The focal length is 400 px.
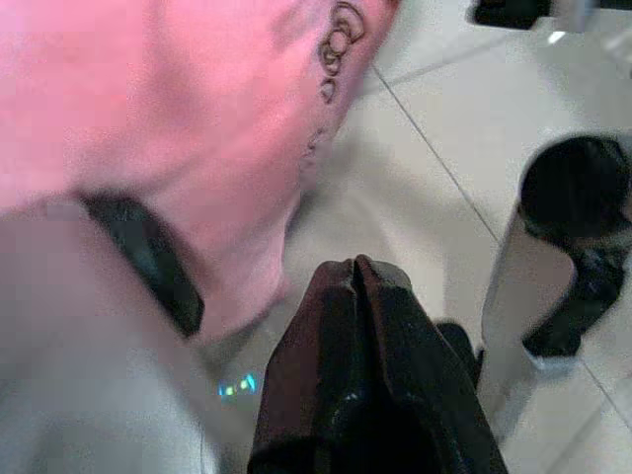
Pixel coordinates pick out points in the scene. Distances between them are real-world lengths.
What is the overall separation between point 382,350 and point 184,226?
6.97 inches

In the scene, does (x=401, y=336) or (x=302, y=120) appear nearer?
(x=401, y=336)

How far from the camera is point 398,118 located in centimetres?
65.5

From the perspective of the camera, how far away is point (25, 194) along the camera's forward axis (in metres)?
0.15

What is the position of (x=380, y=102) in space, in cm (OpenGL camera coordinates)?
(9.9, 22.4, -65.5)

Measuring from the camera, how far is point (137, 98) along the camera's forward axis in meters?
0.15

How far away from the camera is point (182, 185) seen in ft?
0.63

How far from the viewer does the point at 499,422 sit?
0.42m

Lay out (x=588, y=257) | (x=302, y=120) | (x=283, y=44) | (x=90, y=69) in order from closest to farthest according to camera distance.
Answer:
(x=90, y=69), (x=283, y=44), (x=302, y=120), (x=588, y=257)

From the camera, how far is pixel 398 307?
69mm

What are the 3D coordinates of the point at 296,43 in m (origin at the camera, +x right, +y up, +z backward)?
(-0.010, 0.086, -0.176)

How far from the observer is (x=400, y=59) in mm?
690

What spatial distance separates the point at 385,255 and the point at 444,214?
0.422 ft

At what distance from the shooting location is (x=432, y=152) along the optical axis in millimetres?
655

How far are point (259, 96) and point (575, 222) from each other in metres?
0.26

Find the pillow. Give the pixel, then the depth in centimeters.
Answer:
[148,98], 15.3 centimeters

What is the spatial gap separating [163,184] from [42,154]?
4.8cm

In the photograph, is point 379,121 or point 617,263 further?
point 379,121
